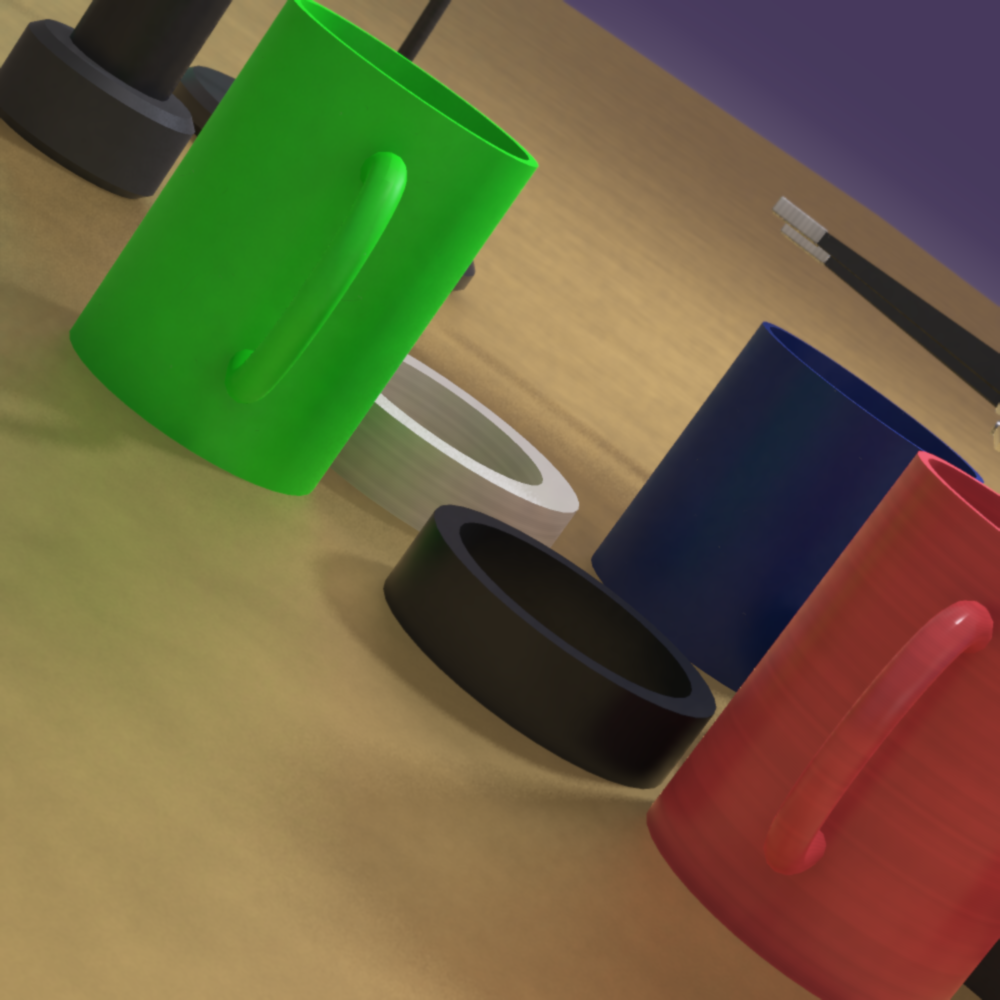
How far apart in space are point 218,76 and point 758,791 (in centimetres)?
65.0

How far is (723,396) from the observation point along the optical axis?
811mm

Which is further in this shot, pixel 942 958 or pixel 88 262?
pixel 88 262

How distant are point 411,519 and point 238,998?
33.7cm

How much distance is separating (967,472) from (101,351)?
1.046 feet

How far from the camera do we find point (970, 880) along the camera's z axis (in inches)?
22.72

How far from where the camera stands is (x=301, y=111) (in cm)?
63.6

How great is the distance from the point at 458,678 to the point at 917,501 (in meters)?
0.123

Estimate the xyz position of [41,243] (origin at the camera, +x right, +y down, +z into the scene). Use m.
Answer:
(-0.139, -0.078, 0.747)

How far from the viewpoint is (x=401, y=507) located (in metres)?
0.725

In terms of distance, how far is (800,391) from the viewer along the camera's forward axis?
786 millimetres

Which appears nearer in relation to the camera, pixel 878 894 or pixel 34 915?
pixel 34 915

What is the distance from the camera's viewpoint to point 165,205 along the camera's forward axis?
66.0cm

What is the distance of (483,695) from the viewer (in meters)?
0.617

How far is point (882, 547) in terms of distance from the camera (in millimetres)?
587

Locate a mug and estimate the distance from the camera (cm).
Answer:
[268,231], 63.9 cm

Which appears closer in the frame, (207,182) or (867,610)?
(867,610)

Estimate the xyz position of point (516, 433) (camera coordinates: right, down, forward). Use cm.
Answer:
(0.5, -2.2, 81.5)
